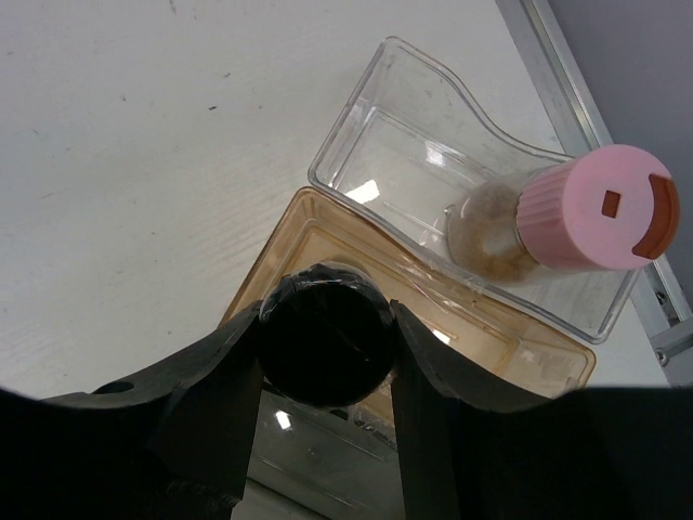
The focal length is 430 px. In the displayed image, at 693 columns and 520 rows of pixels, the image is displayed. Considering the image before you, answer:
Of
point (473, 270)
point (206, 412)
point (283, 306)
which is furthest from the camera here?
point (473, 270)

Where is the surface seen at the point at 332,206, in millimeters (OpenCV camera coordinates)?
(-6, -27, 188)

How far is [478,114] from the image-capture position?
26.4 centimetres

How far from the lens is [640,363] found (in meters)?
0.27

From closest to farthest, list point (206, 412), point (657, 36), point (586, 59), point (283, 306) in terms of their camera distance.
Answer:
point (206, 412) → point (283, 306) → point (657, 36) → point (586, 59)

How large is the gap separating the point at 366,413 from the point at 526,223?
14.3 centimetres

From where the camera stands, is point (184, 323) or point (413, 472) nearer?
point (413, 472)

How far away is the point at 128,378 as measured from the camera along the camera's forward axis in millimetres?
84

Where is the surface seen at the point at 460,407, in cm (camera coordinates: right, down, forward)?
(1.7, 2.1, 6.3)

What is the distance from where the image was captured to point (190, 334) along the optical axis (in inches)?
9.64

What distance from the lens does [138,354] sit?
24.2 cm

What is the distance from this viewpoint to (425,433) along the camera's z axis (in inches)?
3.32

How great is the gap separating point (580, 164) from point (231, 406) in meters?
0.14

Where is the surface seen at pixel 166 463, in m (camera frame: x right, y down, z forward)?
(-0.028, 0.030, 0.065)

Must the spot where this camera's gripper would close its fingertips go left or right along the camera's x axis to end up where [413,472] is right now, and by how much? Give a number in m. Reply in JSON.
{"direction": "right", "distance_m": 0.022}

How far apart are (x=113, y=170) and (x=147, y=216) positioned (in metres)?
0.03

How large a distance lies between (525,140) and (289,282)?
21.0 centimetres

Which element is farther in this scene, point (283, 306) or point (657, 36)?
point (657, 36)

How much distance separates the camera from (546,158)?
265 mm

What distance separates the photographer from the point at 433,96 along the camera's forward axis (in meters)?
0.26

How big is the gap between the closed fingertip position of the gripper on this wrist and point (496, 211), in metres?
0.10

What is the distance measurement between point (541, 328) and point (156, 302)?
20.8 centimetres

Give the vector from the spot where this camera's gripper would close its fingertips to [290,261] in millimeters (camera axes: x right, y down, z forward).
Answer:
(-26, -19, 96)

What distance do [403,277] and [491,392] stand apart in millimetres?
178

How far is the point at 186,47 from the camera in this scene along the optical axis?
0.25m

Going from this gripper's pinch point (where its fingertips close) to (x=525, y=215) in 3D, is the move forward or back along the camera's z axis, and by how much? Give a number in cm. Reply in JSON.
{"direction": "forward", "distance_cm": 2.2}
